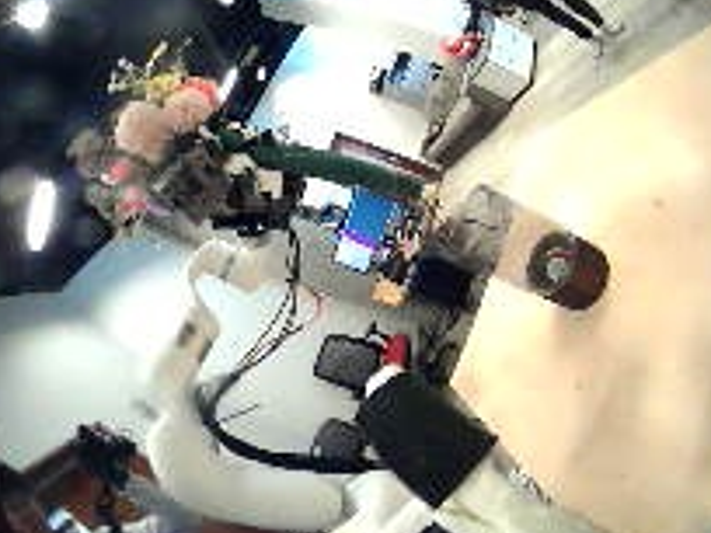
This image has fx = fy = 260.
From the viewpoint of this photo, pixel (318, 137) is 4.05 metres away.
A straight line from pixel (465, 221) to pixel (590, 182) would be 0.34 metres long.
Between pixel (447, 339) and pixel (315, 155), the more distant from the lens is pixel (447, 339).
From the lens, pixel (360, 364) is about 2.25 metres away.
The vector from pixel (447, 339) to pixel (315, 155) has a length of 2.26 metres.
From the lens, pixel (465, 221) is about 0.32 metres away.
Going straight from pixel (318, 137) to pixel (252, 203) covers 4.30 metres.
